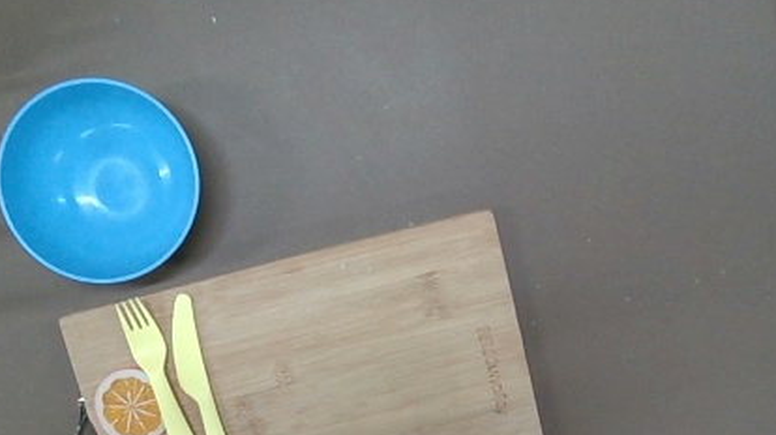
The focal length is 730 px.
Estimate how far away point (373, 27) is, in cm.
52.2
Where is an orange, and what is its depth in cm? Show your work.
Position in the image: (126, 405)
Endpoints: (95, 418), (154, 398)
Size in pixels = sqrt((154 - 95)**2 + (418 - 398)**2) = 62 px
Actual size ~ 4.7 cm
Depth = focal length * actual size / size in pixels = 730 * 4.7 / 62 = 55.3 cm
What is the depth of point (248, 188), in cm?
53.5
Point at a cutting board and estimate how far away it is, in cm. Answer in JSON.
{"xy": [368, 364], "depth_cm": 54.1}
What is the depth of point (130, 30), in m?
0.518
